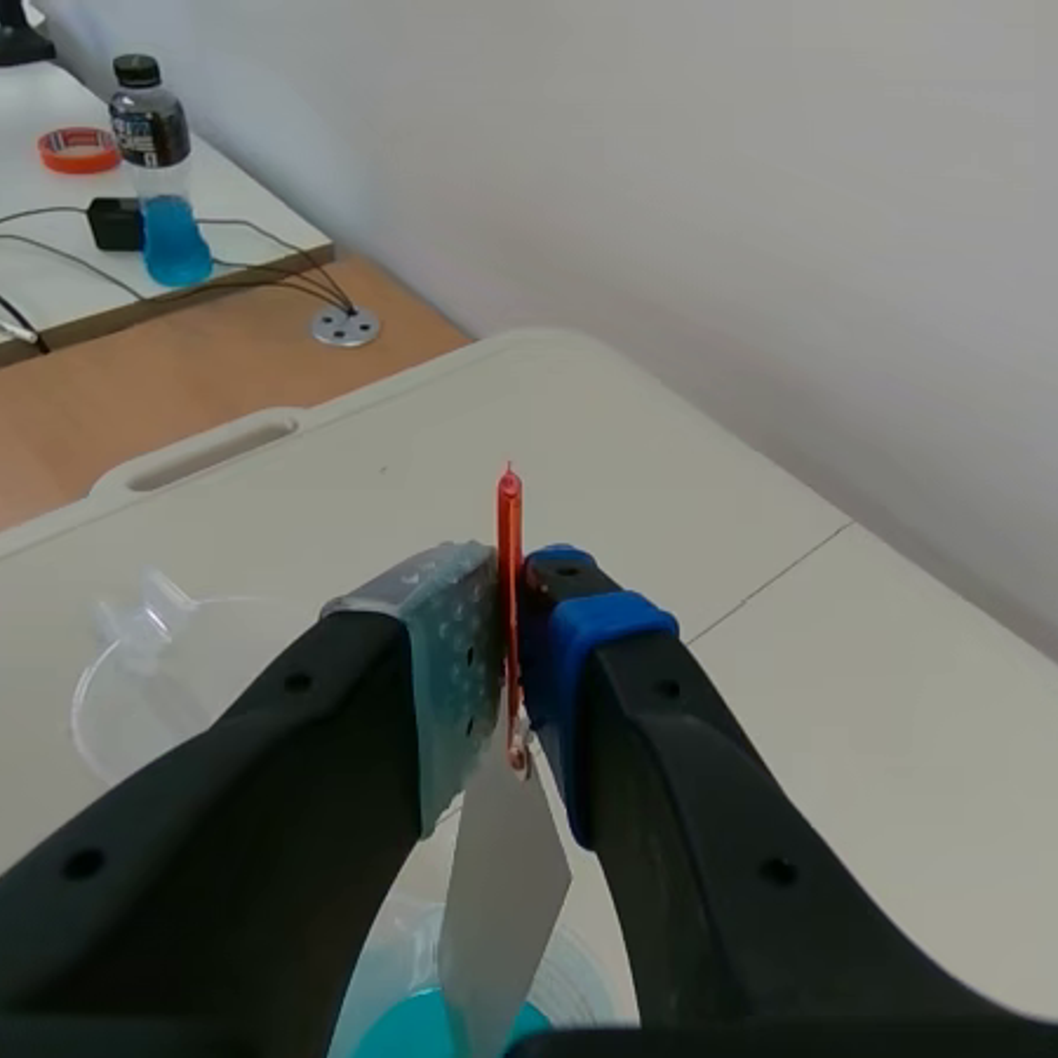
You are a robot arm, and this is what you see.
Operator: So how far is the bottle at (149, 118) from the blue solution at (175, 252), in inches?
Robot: 5.9 inches.
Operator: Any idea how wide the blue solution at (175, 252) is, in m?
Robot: 0.059 meters.
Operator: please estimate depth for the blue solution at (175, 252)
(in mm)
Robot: 989 millimeters.
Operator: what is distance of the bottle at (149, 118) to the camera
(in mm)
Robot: 872 millimeters.
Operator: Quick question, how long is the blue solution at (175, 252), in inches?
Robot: 3.7 inches.
